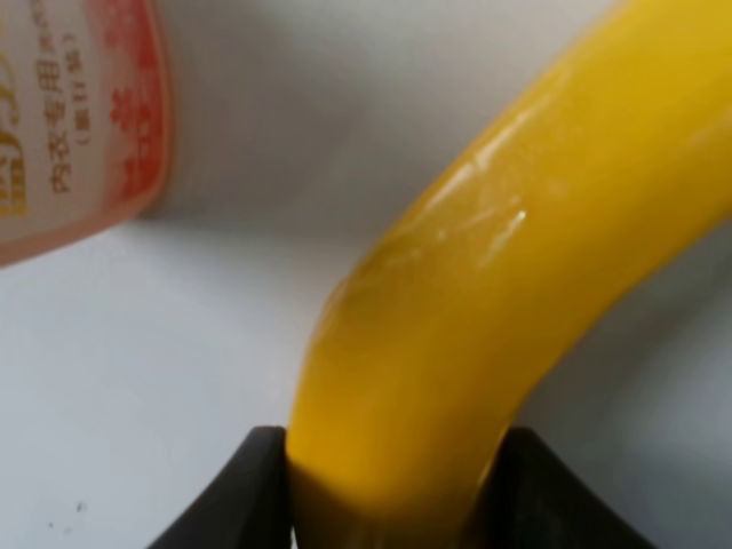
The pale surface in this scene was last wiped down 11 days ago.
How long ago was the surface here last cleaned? 11 days ago
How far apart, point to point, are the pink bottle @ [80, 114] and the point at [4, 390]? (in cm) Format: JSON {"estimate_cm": 8}
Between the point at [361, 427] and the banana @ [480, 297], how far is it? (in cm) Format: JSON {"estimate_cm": 3}
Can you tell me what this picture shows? A close-up of a glossy, curved yellow object that looks like a banana between dark gripper jaws, with a pink and red container bearing Chinese writing on a pale surface at the upper left.
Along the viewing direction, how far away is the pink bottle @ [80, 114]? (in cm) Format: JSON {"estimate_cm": 10}
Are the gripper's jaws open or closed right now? At least partly open
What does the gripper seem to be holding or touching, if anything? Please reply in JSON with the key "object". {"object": "curved glossy yellow object, like a banana"}
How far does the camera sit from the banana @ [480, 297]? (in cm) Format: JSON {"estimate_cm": 9}
